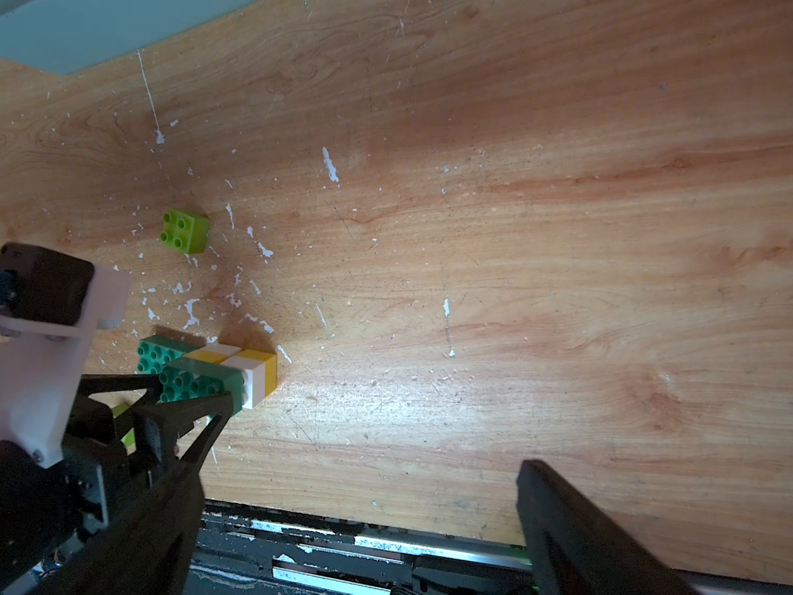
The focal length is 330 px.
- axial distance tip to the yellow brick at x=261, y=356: 17.8 cm
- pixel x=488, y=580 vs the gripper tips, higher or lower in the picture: lower
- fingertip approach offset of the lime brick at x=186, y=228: 22.2 cm
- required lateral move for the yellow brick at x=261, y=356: left
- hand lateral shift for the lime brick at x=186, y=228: left by 15.5 cm
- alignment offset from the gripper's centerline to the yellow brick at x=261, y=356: left by 8.9 cm, down by 9.4 cm
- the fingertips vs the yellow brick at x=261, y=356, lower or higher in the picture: lower
